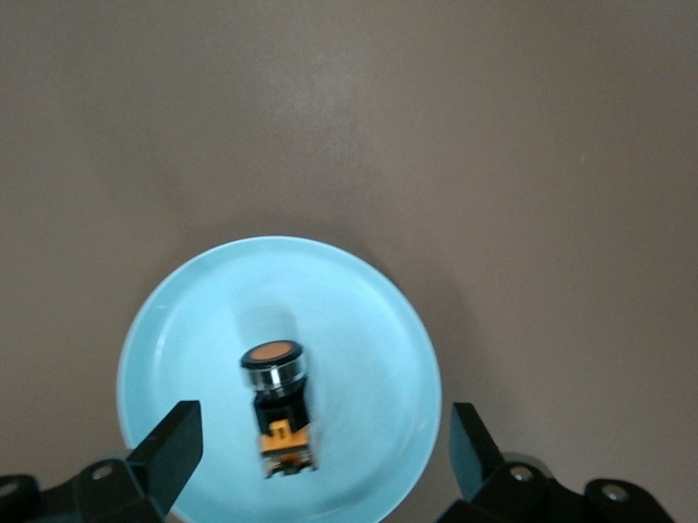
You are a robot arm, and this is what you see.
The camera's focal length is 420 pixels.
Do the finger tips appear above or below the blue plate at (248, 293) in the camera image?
below

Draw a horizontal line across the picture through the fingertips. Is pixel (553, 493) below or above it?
below

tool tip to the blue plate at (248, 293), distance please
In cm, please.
11.3

